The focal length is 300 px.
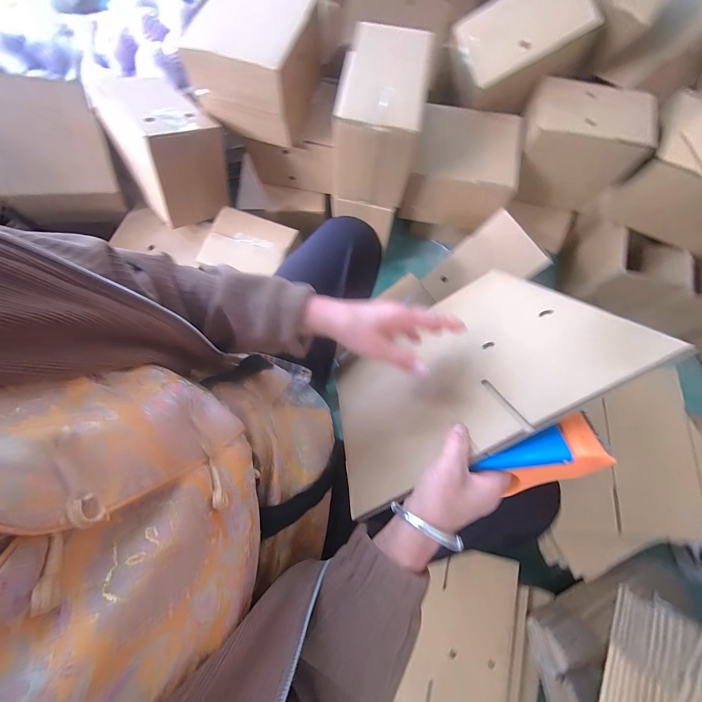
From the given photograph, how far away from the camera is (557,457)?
284mm

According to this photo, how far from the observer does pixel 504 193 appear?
2.327ft

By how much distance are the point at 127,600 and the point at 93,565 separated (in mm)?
25

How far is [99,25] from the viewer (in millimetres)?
869

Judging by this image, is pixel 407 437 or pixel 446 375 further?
pixel 446 375

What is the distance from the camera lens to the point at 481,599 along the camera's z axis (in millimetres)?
648

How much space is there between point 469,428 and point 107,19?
56.66 inches

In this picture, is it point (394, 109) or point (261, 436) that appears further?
point (394, 109)

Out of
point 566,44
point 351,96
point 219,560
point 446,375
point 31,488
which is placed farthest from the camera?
point 566,44

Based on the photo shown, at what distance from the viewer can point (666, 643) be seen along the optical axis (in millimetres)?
439

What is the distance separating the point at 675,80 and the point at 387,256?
2.705 ft

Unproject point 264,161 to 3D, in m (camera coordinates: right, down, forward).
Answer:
(-0.233, -0.508, 0.809)

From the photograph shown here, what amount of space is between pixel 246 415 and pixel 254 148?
76.1 cm

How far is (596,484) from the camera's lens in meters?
0.598

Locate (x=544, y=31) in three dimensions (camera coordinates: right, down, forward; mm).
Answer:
(399, -661, 622)

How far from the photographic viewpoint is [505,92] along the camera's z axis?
0.709 meters

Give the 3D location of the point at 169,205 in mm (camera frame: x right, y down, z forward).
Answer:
(-445, -358, 739)

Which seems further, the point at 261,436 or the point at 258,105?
the point at 258,105

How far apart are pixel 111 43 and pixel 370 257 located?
3.234 feet

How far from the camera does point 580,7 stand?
22.99 inches

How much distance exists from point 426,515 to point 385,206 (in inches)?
28.19

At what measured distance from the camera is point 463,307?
1.646 ft

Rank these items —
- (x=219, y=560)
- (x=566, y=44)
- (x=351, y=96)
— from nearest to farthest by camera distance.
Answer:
(x=219, y=560)
(x=351, y=96)
(x=566, y=44)
